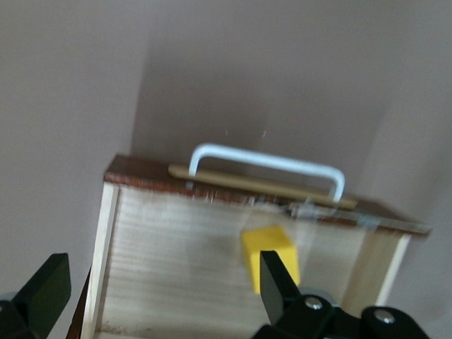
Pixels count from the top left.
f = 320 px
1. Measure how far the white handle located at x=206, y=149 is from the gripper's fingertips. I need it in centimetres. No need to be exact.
17 centimetres
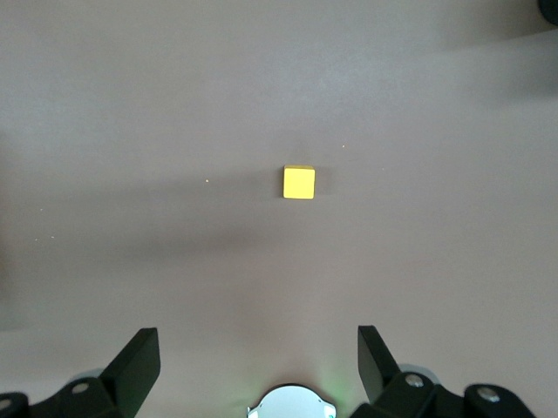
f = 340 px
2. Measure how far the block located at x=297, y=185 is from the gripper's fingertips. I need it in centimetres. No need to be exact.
41 centimetres
